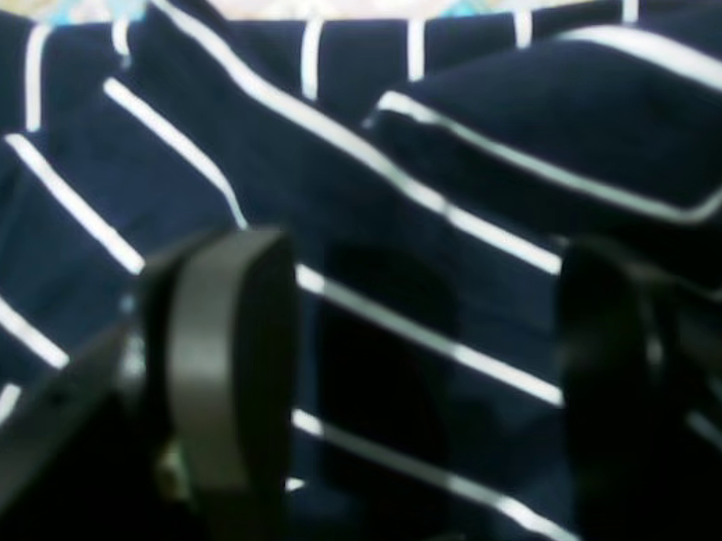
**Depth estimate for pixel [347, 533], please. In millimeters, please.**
Roughly 145 mm.

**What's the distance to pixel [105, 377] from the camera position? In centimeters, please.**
It's roughly 8.4 cm from the lens.

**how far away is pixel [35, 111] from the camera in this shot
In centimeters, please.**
17.2 cm, roughly.

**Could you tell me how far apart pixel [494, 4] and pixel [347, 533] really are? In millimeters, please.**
~144 mm

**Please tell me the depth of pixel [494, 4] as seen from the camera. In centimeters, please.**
Close to 21.0 cm.

